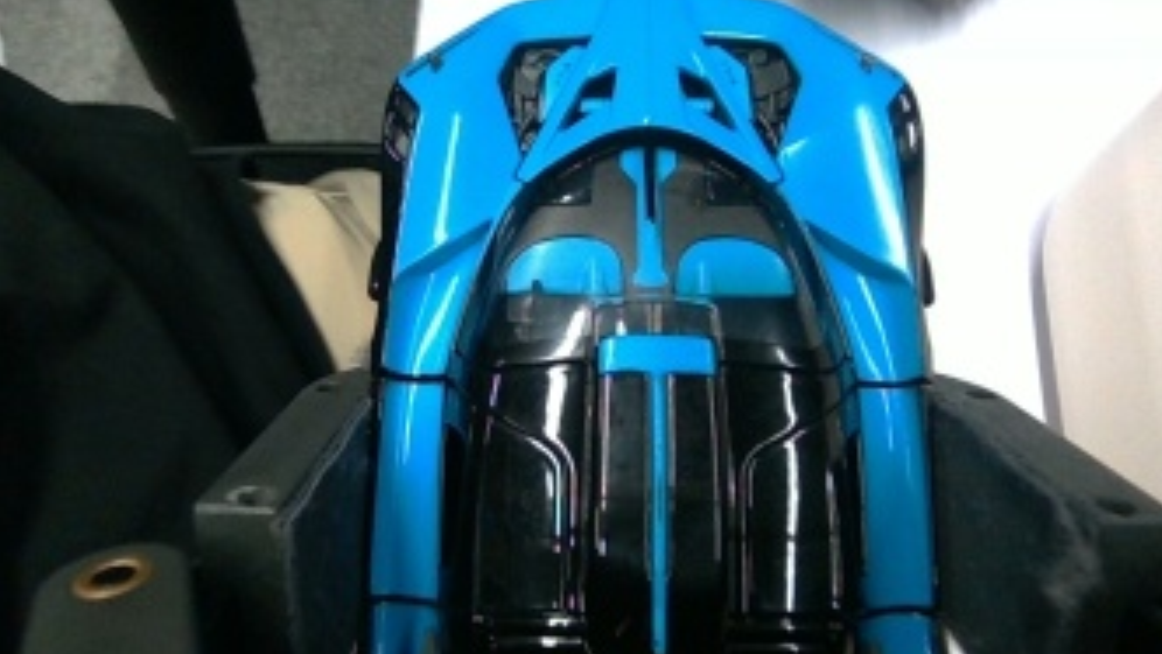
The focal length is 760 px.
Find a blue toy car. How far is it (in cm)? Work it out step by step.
Pixel: (652, 508)
Edge pixels: (376, 372), (929, 372)
Apparent size = 929 - 376 = 553 px
True size ≈ 6.1 cm
Distance = focal length * true size / apparent size = 760 * 6.1 / 553 = 8.4 cm
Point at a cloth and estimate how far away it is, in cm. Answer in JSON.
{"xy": [75, 344], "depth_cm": 24.8}
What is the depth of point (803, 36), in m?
0.09
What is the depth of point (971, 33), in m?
0.24
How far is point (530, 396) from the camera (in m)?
0.08
